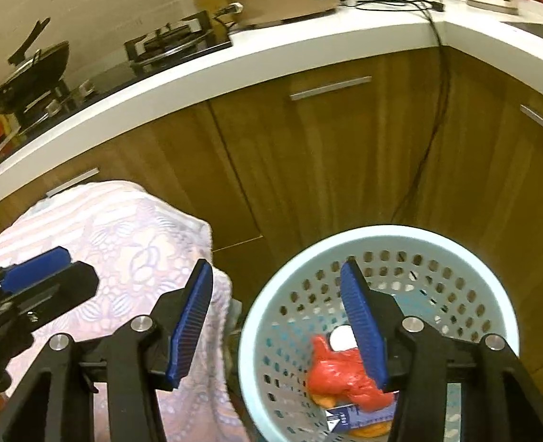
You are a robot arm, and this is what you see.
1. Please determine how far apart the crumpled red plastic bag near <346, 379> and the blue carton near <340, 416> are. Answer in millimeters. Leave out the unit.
78
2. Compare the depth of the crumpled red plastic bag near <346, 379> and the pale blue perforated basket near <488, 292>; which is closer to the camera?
pale blue perforated basket
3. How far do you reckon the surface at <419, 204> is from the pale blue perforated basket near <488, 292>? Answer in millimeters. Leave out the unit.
488
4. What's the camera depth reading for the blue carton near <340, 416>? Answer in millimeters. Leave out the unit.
325
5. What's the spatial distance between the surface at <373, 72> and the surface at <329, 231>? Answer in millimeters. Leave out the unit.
376
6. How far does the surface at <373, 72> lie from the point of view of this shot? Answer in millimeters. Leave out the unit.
428
